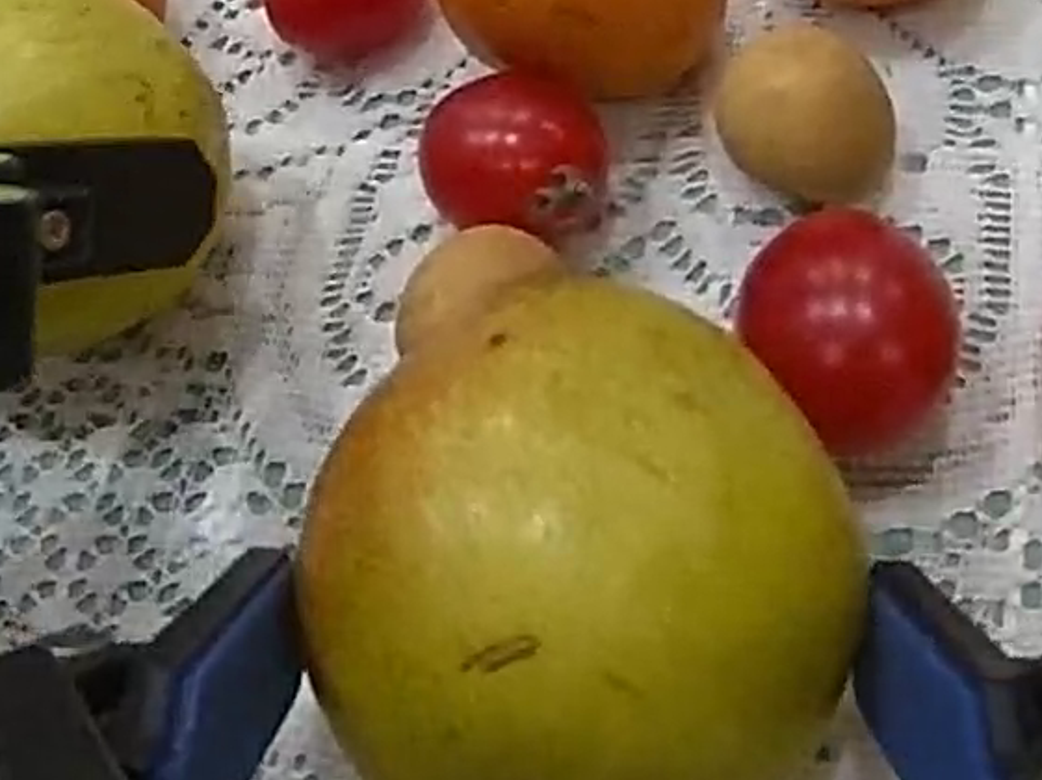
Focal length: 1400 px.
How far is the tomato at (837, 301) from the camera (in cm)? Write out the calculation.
True size ≈ 3.1 cm
Endpoints: (782, 232), (929, 416)
Size in the image = √((929 - 782)² + (416 - 232)²) = 236 px
Depth = focal length · true size / size in the image = 1400 · 3.1 / 236 = 18.4 cm
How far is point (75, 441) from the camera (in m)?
0.220
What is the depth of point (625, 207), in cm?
22.2
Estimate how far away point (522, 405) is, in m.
0.124
